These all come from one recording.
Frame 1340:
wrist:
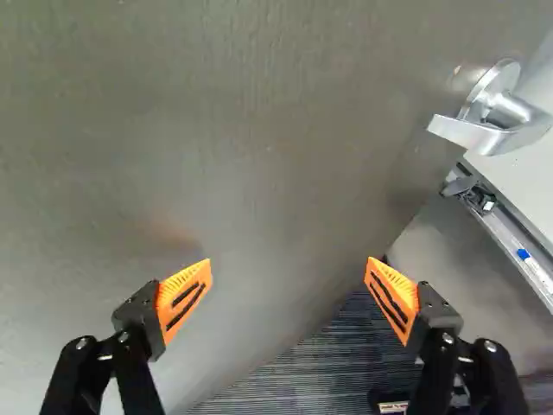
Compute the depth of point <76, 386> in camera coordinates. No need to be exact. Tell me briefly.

Somewhere near 8 centimeters.

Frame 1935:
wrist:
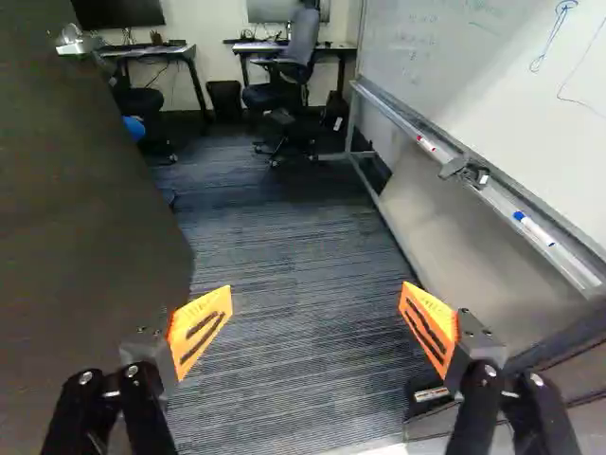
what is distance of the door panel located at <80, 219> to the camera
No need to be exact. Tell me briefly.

Approximately 55 centimeters.

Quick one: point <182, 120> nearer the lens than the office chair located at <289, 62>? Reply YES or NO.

NO

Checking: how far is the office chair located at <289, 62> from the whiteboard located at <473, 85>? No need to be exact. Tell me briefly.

Roughly 122 centimeters.

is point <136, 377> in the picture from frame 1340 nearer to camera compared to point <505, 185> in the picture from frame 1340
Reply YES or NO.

YES

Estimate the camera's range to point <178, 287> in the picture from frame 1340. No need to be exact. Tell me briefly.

It's 14 centimeters away.

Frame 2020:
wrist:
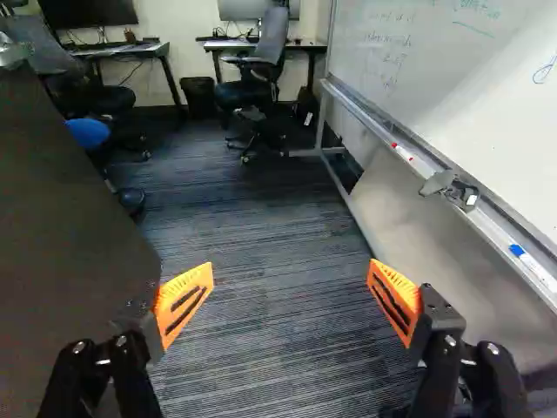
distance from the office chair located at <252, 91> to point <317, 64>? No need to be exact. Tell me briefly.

They're about 132 centimeters apart.

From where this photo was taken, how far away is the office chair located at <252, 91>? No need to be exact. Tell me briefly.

Estimated at 165 centimeters.

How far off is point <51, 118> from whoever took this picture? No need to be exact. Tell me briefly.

Estimated at 59 centimeters.

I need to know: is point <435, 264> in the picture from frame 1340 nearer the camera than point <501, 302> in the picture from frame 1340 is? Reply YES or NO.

NO

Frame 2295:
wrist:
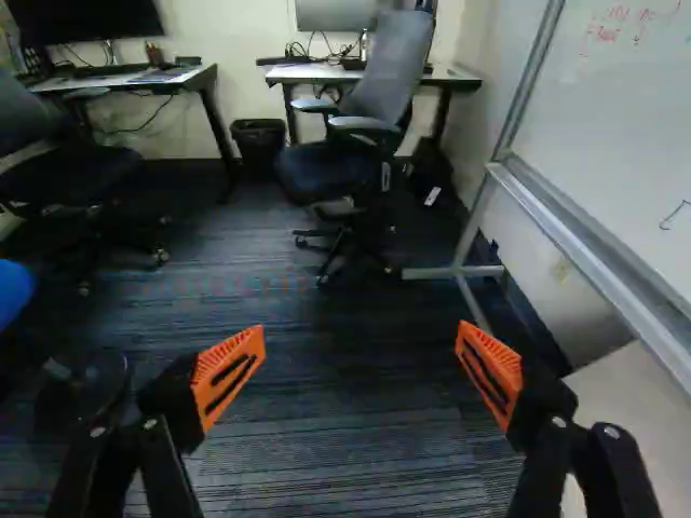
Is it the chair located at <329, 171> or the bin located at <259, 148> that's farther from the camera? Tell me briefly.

It would be the bin.

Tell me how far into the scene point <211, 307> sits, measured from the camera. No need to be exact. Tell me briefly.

123 centimeters.

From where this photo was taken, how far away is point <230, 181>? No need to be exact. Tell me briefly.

Close to 199 centimeters.

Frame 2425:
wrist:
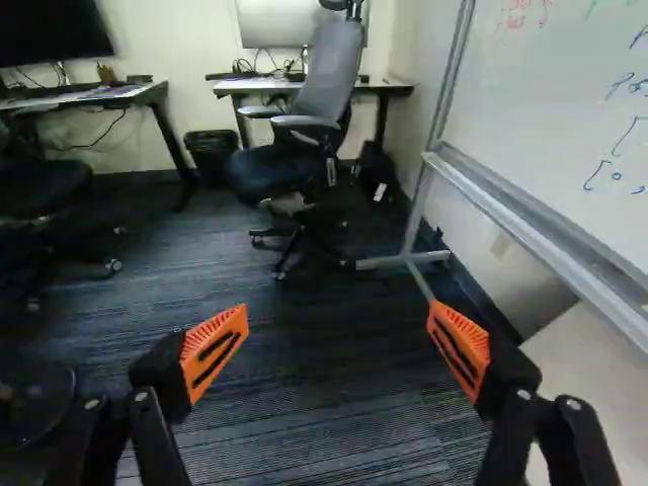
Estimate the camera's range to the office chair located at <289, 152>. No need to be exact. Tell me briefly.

Estimated at 119 centimeters.

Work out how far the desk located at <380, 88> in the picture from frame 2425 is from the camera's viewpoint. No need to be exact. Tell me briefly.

Depth: 151 centimeters.

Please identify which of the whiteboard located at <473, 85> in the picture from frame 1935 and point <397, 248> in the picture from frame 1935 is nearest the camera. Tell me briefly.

Pretty sure it's the whiteboard located at <473, 85> in the picture from frame 1935.

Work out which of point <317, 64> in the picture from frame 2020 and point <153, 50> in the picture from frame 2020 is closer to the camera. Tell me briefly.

Point <153, 50> in the picture from frame 2020, I think.

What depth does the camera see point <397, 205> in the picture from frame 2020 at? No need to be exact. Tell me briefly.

I'd estimate 107 centimeters.

